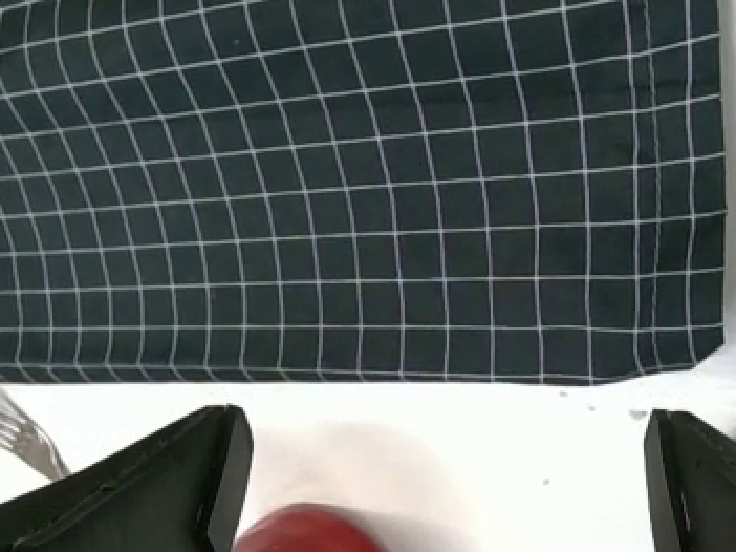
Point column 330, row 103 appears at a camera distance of 0.281m.
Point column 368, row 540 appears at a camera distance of 0.344m.
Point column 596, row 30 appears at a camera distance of 0.231m.
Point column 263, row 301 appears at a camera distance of 0.323m.
